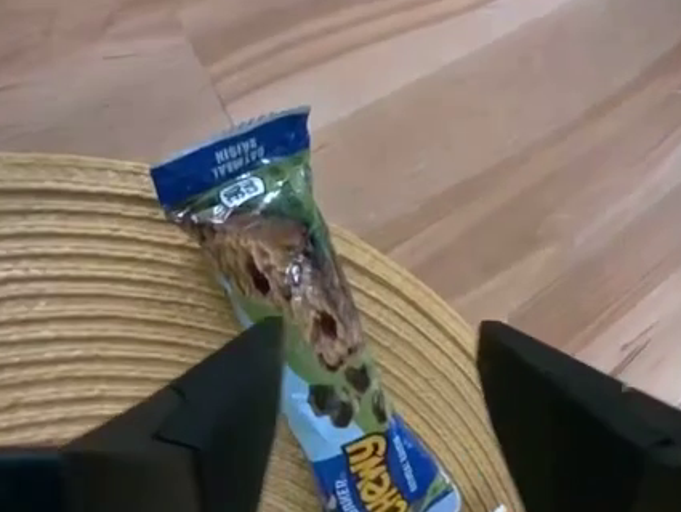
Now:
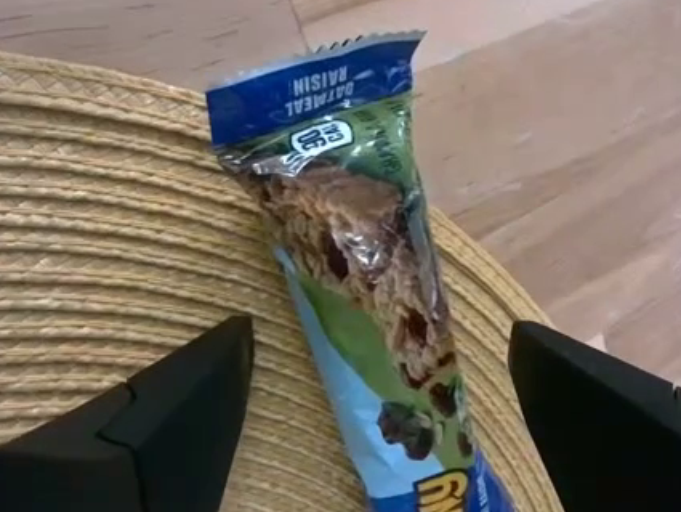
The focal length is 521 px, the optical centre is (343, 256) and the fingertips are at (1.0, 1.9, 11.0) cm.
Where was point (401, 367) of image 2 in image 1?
[319, 356]
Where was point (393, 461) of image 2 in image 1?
[323, 430]
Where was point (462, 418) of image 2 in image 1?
[374, 391]
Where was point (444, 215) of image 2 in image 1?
[356, 237]
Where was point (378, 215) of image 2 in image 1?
[288, 245]
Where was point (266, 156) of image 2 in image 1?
[201, 209]
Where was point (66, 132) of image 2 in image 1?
[51, 205]
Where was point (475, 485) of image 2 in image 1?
[392, 444]
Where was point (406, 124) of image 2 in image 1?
[305, 174]
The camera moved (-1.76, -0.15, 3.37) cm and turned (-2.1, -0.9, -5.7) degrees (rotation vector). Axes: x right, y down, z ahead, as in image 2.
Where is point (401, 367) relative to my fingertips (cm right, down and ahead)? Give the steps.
In image 1: (319, 356)
Lens distortion: small
Corrected for the turn = (319, 356) rotated by (2.1, 0.9, 5.7) degrees = (319, 334)
Parallax in x = 319 − 401 = -82 px
Pixels from centre = 319 − 343 = -24 px
Depth = (focal length × move right − pixels from centre × move ahead) / parallax = (521 × (-1.76) − (-24) × 3.37) / (-82) = (-916.96 − (-80.88)) / (-82) = -836.08 / (-82) = 10.2 cm
Right of the camera = (x − centre x) × depth / focal length = (401 − 343) × 10.2 / 521 = 1.1 cm
Down from the camera = (y − centre y) × depth / focal length = (367 − 256) × 10.2 / 521 = 2.2 cm
Offset = (right, down, depth) − fingertips = (1.1, 2.2, 10.2) − (1.0, 1.9, 11.0) = (0.1, 0.3, -0.8) cm
Is that point where the fingertips would close? yes
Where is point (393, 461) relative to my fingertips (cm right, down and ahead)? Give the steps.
In image 1: (323, 430)
Lens distortion: small
Corrected for the turn = (323, 430) rotated by (2.1, 0.9, 5.7) degrees = (315, 407)
Parallax in x = 315 − 393 = -78 px
Pixels from centre = 315 − 343 = -28 px
Depth = (focal length × move right − pixels from centre × move ahead) / parallax = (521 × (-1.76) − (-28) × 3.37) / (-78) = (-916.96 − (-94.36)) / (-78) = -822.6 / (-78) = 10.5 cm
Right of the camera = (x − centre x) × depth / focal length = (393 − 343) × 10.5 / 521 = 1.0 cm
Down from the camera = (y − centre y) × depth / focal length = (461 − 256) × 10.5 / 521 = 4.1 cm
Offset = (right, down, depth) − fingertips = (1.0, 4.1, 10.5) − (1.0, 1.9, 11.0) = (0.0, 2.2, -0.5) cm
Is that point where the fingertips would close? no
